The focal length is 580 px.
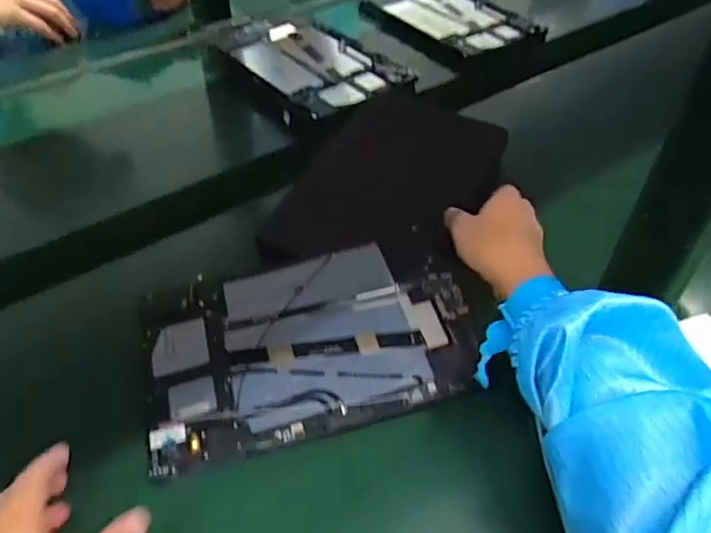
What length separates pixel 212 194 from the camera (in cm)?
54.7

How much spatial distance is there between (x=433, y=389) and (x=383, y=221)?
0.163 metres

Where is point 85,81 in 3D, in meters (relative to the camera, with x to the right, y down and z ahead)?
(-0.398, -0.272, 0.854)

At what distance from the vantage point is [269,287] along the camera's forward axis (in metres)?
0.461

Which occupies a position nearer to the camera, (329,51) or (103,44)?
(329,51)

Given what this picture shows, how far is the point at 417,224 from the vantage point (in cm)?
48.9

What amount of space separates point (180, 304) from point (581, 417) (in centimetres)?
30.1

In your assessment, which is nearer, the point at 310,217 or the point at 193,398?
the point at 193,398

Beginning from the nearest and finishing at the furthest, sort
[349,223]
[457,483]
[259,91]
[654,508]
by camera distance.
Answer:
[654,508]
[457,483]
[349,223]
[259,91]

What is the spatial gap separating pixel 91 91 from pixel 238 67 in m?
0.287

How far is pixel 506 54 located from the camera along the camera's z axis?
731 millimetres

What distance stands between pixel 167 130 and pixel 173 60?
140 millimetres

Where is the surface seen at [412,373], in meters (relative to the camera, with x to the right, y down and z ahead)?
(0.040, 0.075, 0.407)

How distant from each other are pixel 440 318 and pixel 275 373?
0.422ft

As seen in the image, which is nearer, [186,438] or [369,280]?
[186,438]

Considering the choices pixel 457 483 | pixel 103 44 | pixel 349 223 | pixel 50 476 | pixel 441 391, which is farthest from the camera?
pixel 103 44

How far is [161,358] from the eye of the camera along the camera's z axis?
42.5 centimetres

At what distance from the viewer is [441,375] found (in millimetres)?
405

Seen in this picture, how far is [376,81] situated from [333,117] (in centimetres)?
10.4

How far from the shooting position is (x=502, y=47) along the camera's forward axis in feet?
2.449

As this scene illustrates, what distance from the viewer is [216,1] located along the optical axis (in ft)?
2.624

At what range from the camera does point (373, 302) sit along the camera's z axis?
1.455ft

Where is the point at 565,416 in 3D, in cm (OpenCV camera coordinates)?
(11.0, 7.8, 30.4)
